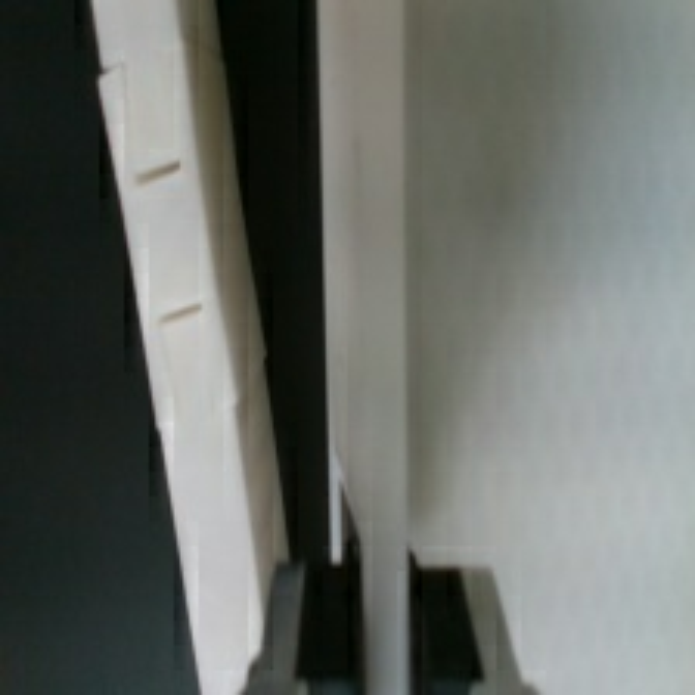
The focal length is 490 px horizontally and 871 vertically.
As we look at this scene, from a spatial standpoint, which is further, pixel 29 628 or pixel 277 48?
pixel 29 628

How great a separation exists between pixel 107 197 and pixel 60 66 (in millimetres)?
25

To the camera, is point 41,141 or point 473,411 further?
point 41,141

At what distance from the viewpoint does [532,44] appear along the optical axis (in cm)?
12.0

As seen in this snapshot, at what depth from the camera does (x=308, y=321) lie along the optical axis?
151 mm

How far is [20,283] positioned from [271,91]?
0.294 ft

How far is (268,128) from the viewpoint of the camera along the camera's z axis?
0.146m

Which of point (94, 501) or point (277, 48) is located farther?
point (94, 501)

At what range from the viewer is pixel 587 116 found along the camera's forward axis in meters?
0.121

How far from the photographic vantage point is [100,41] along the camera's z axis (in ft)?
0.395

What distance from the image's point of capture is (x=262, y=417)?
0.480ft

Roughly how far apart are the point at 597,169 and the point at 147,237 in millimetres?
113

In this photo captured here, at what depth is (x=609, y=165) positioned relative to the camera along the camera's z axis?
0.122 meters

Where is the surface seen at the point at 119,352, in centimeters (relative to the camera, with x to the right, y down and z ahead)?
(-7.5, 0.2, 15.8)

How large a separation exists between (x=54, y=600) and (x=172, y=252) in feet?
0.320

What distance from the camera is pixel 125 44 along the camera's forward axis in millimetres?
120

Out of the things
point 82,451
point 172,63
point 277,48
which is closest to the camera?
point 172,63

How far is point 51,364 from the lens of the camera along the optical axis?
0.161 metres

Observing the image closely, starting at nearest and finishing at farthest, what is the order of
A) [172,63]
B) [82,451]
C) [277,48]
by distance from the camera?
1. [172,63]
2. [277,48]
3. [82,451]

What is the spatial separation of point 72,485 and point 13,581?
33 millimetres

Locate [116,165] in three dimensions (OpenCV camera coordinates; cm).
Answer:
(-5.9, -2.5, 12.4)

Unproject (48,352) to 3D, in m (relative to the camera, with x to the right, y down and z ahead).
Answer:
(-0.099, 0.002, 0.160)

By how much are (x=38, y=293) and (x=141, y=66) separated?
0.068 metres
